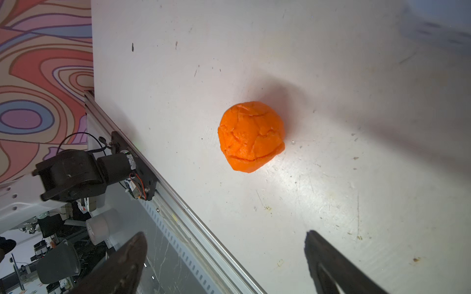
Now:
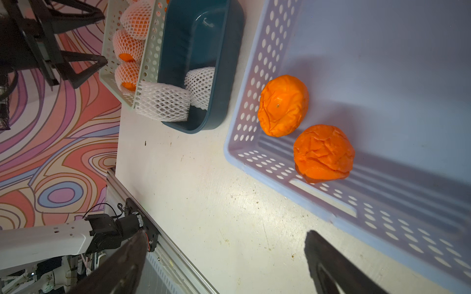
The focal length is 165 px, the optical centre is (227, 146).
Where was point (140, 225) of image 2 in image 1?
[132, 167]
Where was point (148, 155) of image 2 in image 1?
[137, 67]
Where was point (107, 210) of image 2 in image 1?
[90, 142]
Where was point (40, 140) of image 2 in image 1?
out of view
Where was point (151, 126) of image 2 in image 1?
[142, 13]
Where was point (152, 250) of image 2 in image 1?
[149, 198]
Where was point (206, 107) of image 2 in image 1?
out of view
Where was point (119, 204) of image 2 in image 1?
[102, 138]
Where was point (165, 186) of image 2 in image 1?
[167, 117]
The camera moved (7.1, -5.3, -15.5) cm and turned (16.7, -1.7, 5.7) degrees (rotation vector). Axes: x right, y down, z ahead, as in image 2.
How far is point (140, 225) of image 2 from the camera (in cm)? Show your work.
In image 1: (132, 167)
Lens distortion: small, but non-square pixels can throw off triangulation
Depth by eye ≈ 51.7 cm
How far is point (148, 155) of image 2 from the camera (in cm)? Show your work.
In image 1: (137, 67)
Lens distortion: small, but non-square pixels can throw off triangulation
Depth by eye ≈ 51.5 cm
